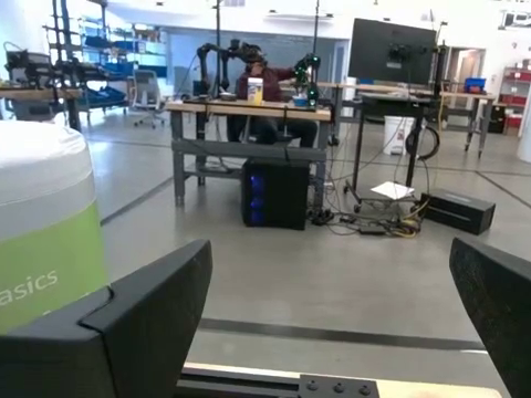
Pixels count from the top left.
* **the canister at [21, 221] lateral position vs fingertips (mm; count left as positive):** +119
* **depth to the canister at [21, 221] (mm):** 136
